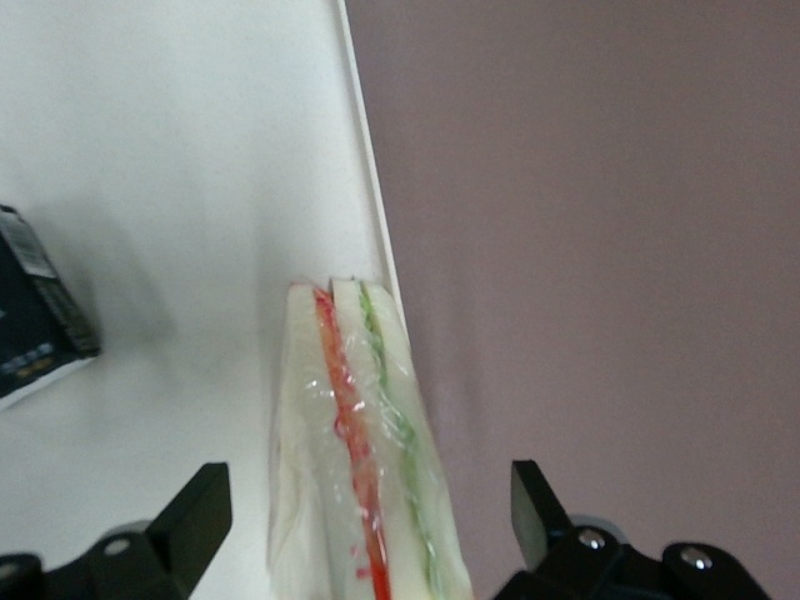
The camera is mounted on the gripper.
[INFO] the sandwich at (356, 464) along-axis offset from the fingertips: 0.039 m
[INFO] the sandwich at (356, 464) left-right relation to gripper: left
